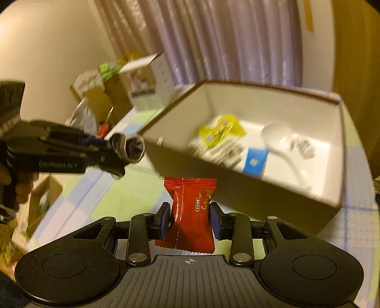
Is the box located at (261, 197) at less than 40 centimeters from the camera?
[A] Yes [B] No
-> [A]
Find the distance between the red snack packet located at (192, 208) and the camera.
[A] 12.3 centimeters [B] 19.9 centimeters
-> [A]
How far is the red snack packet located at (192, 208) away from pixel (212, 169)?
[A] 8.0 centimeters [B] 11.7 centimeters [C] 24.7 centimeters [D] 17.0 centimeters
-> [B]
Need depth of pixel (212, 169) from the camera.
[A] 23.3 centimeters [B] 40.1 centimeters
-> [A]
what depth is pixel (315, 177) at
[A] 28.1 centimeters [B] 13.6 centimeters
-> [A]
